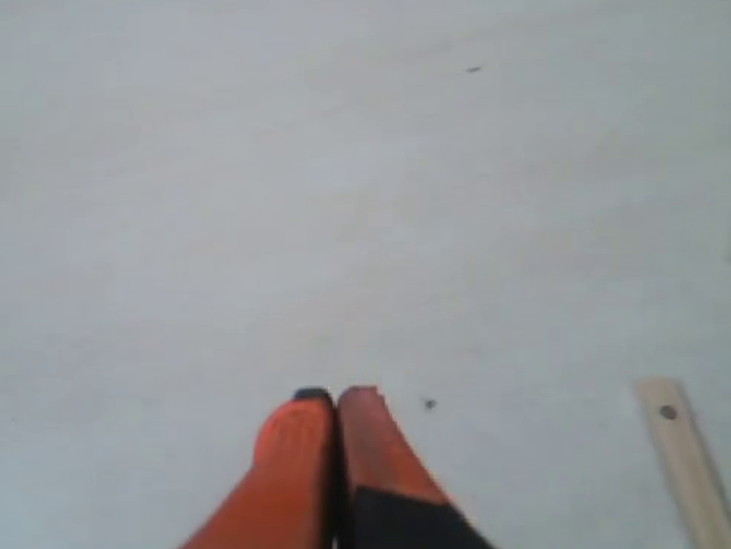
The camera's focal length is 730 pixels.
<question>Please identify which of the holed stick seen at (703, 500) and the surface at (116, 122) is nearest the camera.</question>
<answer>Closer: the holed stick seen at (703, 500)</answer>
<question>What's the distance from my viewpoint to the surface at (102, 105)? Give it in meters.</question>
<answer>Somewhere near 0.477m.</answer>
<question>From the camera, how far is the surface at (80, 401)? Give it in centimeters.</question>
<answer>Close to 37.7cm.</answer>
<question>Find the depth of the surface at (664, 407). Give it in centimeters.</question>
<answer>I'd estimate 37.0cm.</answer>
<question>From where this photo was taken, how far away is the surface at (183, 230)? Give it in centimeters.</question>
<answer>I'd estimate 42.8cm.</answer>
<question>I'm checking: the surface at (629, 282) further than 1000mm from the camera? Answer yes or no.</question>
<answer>no</answer>
